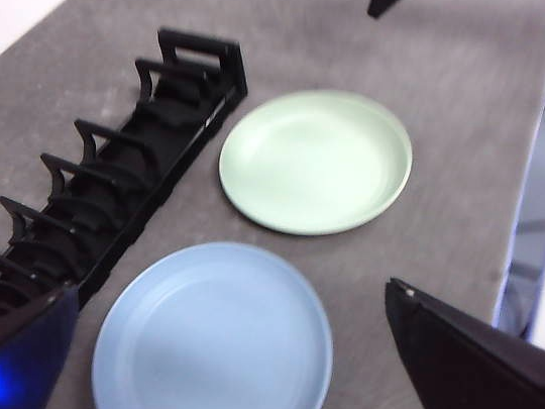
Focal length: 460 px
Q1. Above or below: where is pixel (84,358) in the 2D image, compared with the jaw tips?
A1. below

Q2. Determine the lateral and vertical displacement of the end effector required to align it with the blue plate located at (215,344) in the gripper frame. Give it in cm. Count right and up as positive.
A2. [-1.5, -18.8]

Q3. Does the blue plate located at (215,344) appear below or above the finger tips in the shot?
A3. below

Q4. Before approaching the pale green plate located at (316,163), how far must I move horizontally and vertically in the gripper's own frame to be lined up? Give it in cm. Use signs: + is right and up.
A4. [9.3, -6.5]

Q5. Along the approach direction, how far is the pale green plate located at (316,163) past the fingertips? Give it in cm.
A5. 38.0

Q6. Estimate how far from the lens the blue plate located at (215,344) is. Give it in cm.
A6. 40.7

